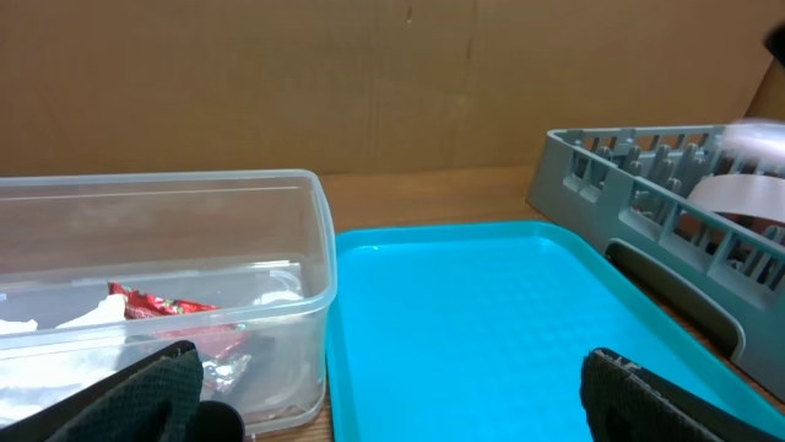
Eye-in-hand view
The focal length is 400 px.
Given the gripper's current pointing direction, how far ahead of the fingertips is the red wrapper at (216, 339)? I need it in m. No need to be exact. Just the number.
0.08

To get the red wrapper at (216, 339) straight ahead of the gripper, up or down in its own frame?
down

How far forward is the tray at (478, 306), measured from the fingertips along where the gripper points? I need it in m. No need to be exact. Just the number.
0.23

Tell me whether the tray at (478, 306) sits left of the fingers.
No.

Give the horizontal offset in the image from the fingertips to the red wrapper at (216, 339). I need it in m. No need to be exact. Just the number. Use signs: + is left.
0.09

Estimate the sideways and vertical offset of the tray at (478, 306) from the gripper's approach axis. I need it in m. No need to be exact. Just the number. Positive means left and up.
(-0.08, -0.16)

